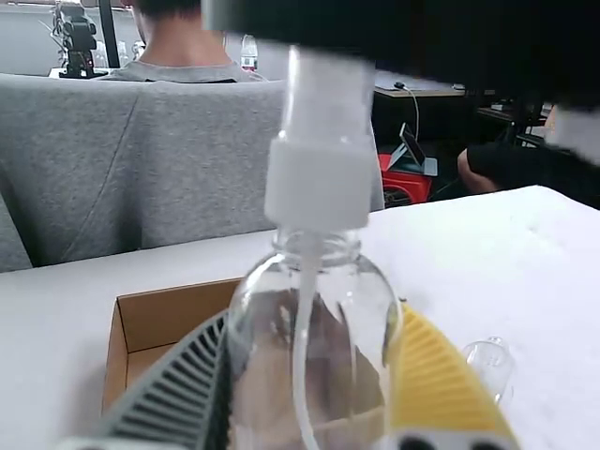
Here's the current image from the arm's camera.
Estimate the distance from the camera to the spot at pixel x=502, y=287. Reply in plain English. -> Relative to the camera, the spot at pixel x=502, y=287 sits at a depth of 16.8in.
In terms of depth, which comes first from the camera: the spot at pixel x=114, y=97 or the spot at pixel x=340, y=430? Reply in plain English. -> Of the spot at pixel x=114, y=97 and the spot at pixel x=340, y=430, the lower depth value goes to the spot at pixel x=340, y=430.
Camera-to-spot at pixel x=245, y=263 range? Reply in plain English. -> The spot at pixel x=245, y=263 sits 18.1in from the camera.
